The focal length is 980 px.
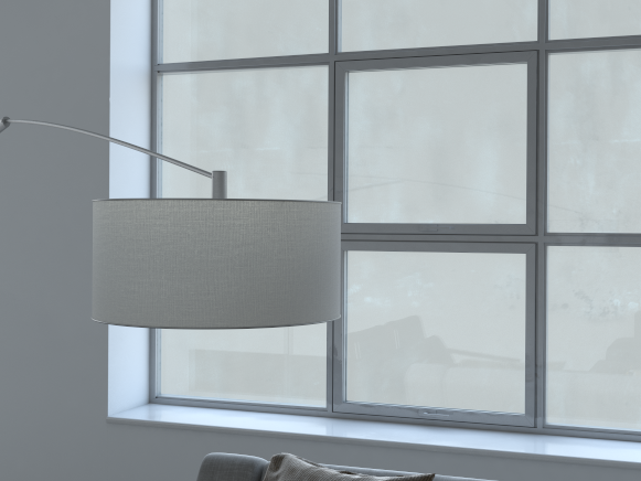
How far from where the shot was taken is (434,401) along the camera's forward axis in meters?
18.1

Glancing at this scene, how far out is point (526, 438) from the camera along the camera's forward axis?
12.5 ft

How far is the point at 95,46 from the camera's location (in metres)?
4.29

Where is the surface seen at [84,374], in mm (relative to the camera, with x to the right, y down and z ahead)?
(-1028, 584, 4338)

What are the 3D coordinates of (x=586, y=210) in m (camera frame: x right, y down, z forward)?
(5.32, -0.61, 19.32)

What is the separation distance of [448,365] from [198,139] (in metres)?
6.46

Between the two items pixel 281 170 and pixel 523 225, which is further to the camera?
pixel 281 170

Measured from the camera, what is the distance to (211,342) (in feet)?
51.5

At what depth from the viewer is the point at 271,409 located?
14.3 ft

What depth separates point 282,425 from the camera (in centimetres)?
409

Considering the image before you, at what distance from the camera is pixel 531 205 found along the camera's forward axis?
389 centimetres

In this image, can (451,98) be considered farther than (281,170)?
Yes

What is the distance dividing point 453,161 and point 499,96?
187 centimetres

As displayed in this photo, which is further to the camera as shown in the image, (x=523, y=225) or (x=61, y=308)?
(x=61, y=308)

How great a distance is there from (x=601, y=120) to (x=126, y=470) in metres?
17.0

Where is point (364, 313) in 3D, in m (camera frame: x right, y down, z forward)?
(0.81, 1.33, 17.76)

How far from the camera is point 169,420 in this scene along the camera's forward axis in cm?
418

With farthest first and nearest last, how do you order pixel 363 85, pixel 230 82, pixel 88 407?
pixel 363 85
pixel 230 82
pixel 88 407

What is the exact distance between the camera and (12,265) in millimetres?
4478

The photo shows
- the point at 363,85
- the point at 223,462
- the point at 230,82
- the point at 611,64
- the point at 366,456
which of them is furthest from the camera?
the point at 611,64

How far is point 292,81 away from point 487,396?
7020 mm

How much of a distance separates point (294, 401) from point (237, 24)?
257 inches

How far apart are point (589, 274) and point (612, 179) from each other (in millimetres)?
2000
